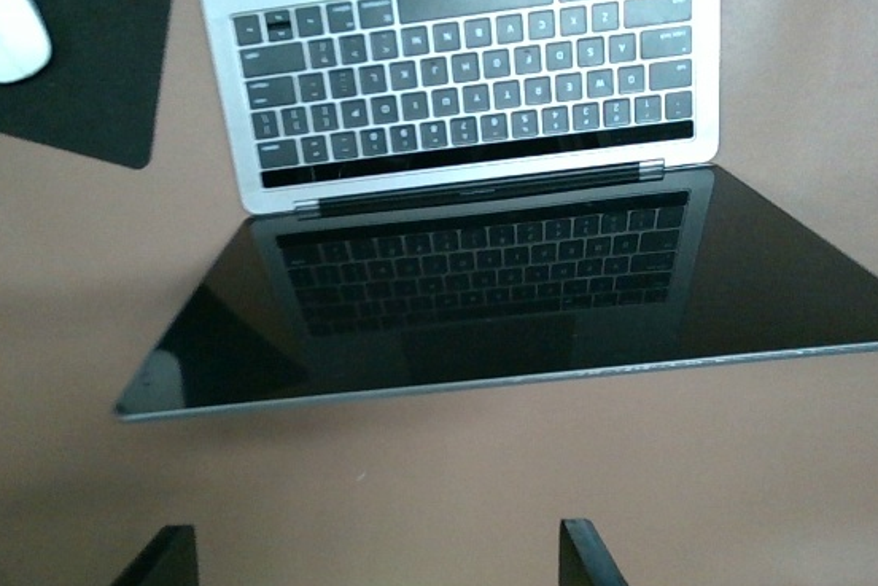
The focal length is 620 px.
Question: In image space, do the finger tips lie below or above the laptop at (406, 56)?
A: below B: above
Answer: A

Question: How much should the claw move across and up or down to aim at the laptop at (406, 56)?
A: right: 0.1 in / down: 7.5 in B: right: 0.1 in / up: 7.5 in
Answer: B

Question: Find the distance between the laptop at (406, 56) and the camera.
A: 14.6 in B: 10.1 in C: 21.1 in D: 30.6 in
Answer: A

